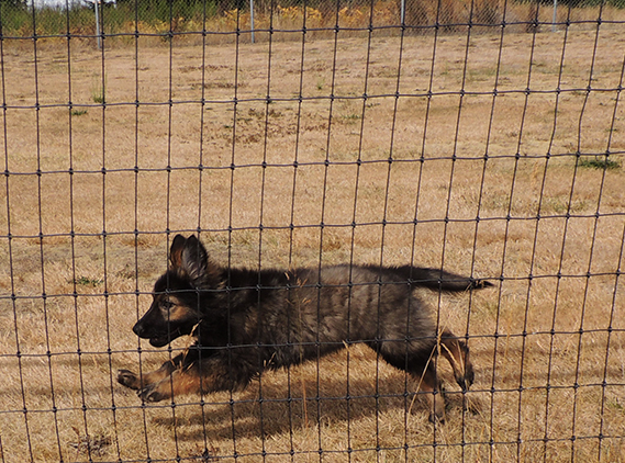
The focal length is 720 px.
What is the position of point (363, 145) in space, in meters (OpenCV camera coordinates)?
(0.88, -1.50, 12.42)

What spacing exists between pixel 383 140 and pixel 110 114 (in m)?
6.16

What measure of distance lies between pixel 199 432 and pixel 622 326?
10.6ft

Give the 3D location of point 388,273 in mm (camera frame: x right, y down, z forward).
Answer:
(475, 265, 4485)

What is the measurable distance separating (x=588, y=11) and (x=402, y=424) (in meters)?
21.0

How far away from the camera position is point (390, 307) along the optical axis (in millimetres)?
4359

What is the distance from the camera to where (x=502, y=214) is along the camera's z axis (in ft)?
28.1

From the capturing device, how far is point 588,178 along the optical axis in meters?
10.2

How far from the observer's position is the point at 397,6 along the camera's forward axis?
20114mm

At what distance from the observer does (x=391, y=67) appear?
20.3 metres

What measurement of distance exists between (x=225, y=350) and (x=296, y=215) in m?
4.35

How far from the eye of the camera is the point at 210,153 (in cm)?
1260

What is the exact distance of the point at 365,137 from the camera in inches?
525

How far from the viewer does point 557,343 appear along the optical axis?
5.14 meters

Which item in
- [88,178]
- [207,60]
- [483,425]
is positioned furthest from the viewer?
[207,60]

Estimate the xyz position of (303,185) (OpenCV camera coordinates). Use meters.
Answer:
(-0.12, -0.63, 9.96)

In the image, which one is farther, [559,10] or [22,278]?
[559,10]

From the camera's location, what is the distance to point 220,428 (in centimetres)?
439

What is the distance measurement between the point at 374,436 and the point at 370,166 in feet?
24.3

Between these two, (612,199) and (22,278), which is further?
(612,199)

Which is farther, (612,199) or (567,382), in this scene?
(612,199)

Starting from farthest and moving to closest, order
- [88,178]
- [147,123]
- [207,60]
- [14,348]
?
[207,60] > [147,123] > [88,178] > [14,348]

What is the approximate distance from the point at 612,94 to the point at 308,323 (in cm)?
1433
